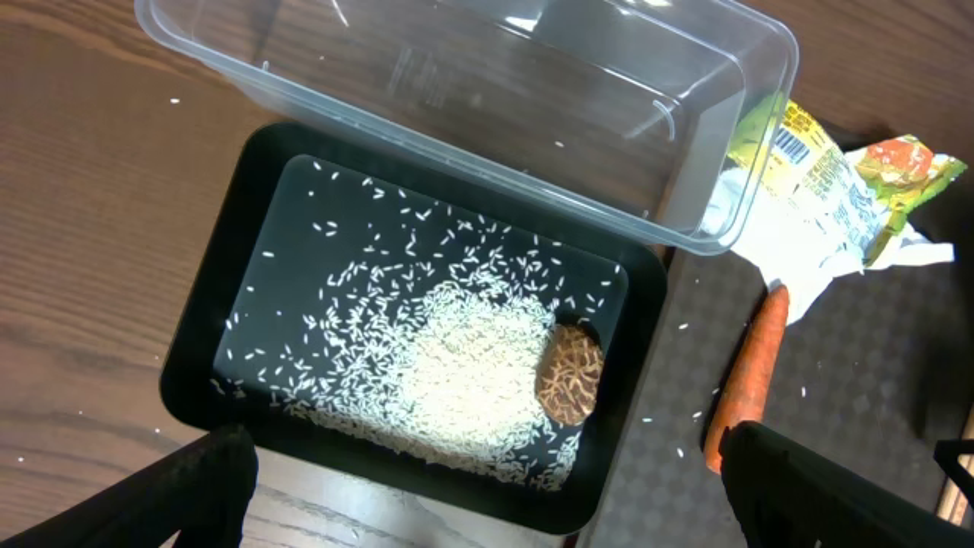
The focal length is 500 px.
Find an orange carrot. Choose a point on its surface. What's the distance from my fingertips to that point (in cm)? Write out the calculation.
Where the fingertips would meet: pixel (486, 449), depth ~ 9.5 cm
Orange carrot: pixel (749, 381), depth ~ 33.3 cm
Ahead = object depth - fingertip depth = 33.3 - 9.5 = 23.8 cm
Right of the fingertips ~ 17.5 cm
Down from the fingertips ~ 3.9 cm
Distance = sqrt(ahead**2 + right**2 + down**2) = sqrt(23.8**2 + 17.5**2 + 3.9**2) = 29.8 cm
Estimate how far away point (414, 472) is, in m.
0.322
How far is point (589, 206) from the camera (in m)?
0.245
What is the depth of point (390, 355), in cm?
32.8
